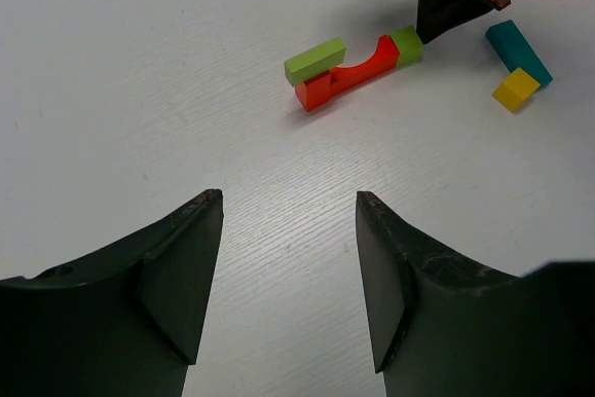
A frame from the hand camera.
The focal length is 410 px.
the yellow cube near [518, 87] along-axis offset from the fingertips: 20 cm
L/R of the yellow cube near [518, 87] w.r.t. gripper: right
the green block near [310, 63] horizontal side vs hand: right
